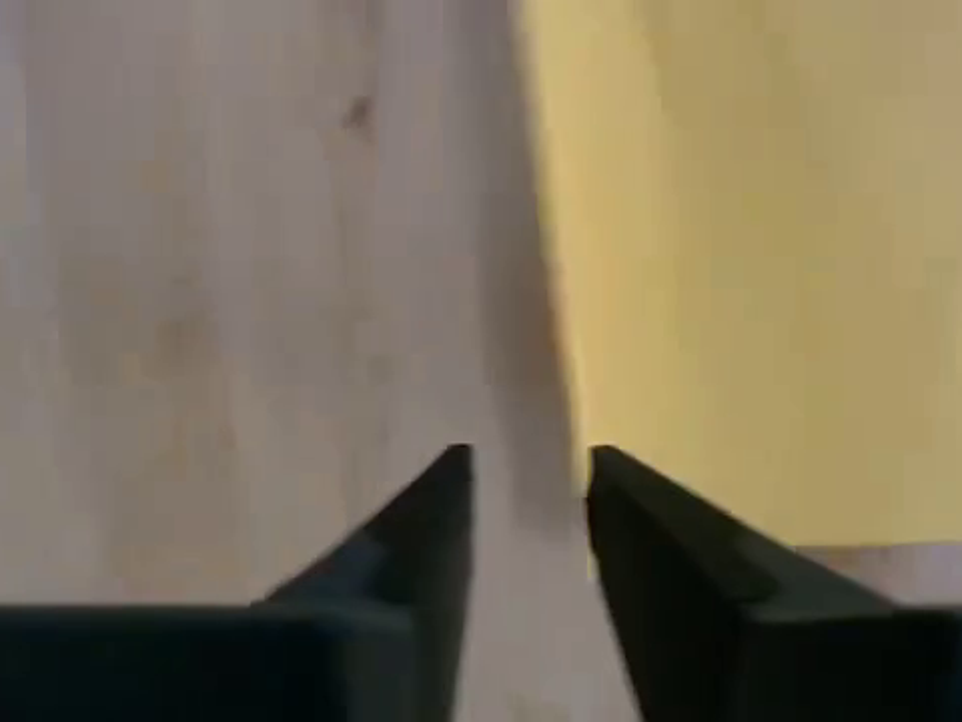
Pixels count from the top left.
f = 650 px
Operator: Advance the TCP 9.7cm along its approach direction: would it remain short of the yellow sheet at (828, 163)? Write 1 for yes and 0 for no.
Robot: 0
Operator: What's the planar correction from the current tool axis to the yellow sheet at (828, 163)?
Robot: It's 2.4in to the right and 1.9in up in the gripper's frame.
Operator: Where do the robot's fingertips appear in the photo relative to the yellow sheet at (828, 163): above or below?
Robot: In the photo, the robot's fingertips are below the yellow sheet at (828, 163).
